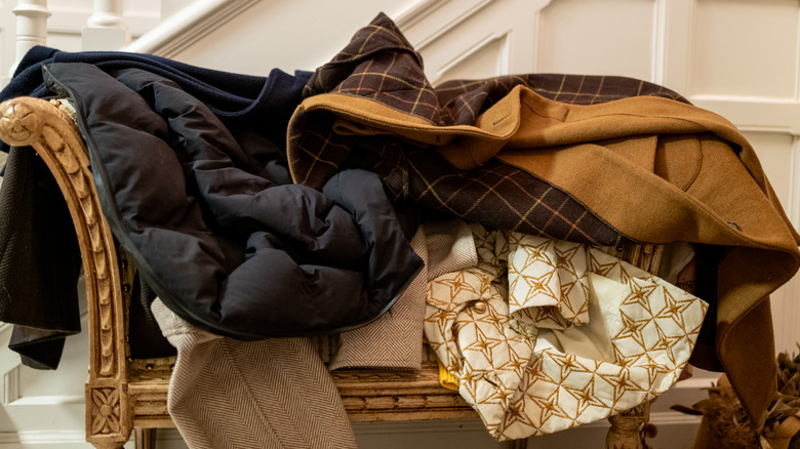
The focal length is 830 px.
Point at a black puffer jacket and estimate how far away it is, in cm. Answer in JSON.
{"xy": [233, 213], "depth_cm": 123.6}
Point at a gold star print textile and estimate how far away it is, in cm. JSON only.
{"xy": [556, 332], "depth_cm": 139.1}
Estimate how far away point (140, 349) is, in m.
1.26
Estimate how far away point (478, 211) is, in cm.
138.5
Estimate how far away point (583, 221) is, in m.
1.35
